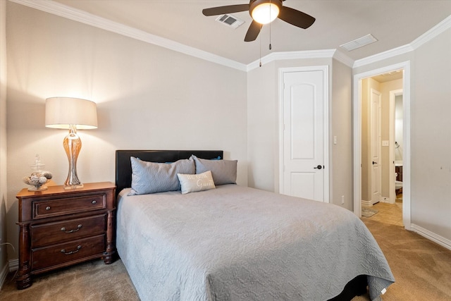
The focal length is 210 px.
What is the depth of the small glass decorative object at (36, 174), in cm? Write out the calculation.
Endpoints: (37, 154), (29, 191)
Physical span ≈ 33.2 cm
Span in pixels = √((37 - 29)² + (191 - 154)²) = 38 px
Distance from the camera = focal length × physical span / span in pixels = 210 × 33.2 / 38 = 183.5 cm
